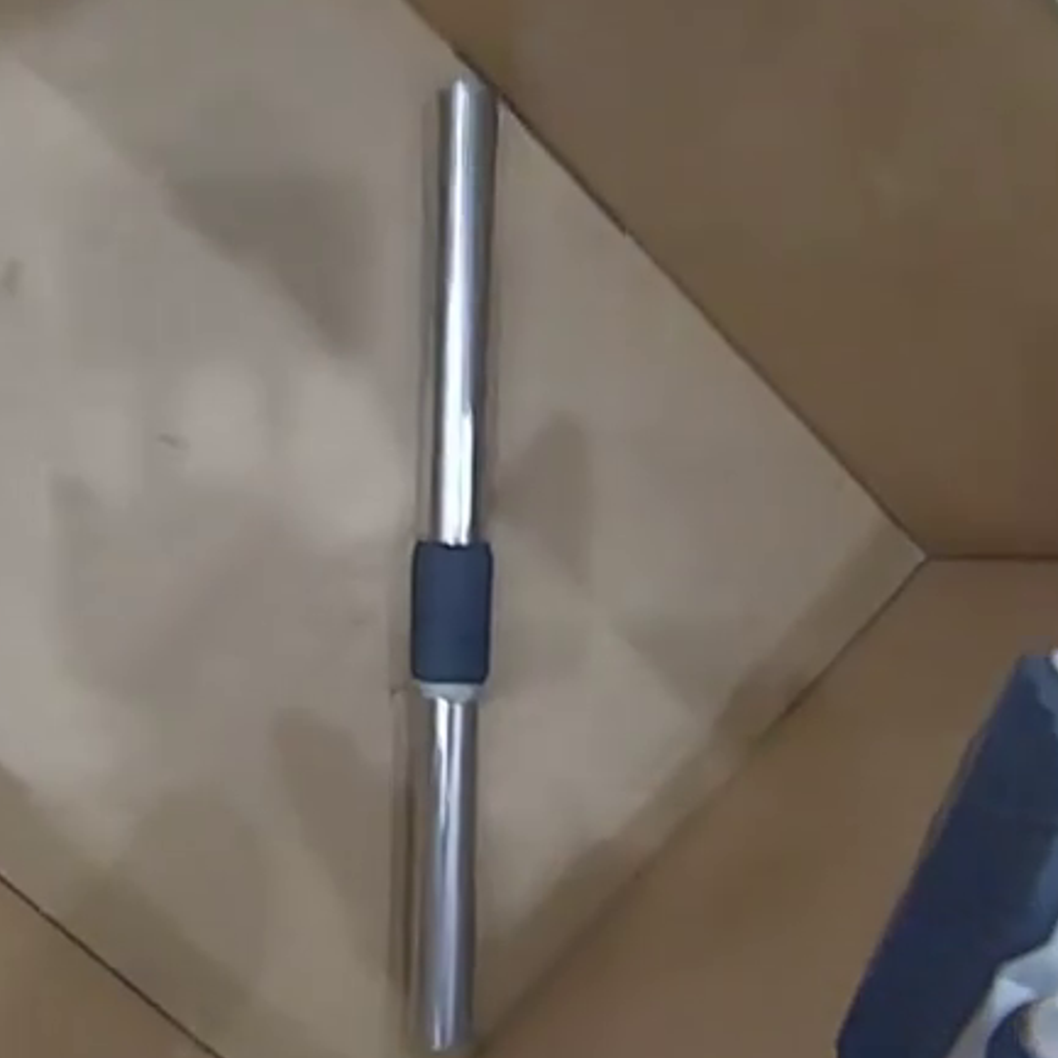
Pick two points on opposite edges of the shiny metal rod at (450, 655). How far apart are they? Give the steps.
Physical size ≈ 22.5 cm
Opposite edges: (446, 1052), (456, 82)
Apparent size = √((456 − 446)² + (1052 − 82)²) = 970 px
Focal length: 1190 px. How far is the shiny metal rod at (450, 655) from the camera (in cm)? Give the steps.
Distance = focal length × physical size ÷ apparent size = 1190 × 22.5 ÷ 970 = 27.6 cm
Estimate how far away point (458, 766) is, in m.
0.276
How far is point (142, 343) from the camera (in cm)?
27.0
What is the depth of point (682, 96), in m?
0.210
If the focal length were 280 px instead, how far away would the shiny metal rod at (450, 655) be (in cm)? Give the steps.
Distance = focal length × physical size ÷ apparent size = 280 × 22.5 ÷ 970 = 6.5 cm
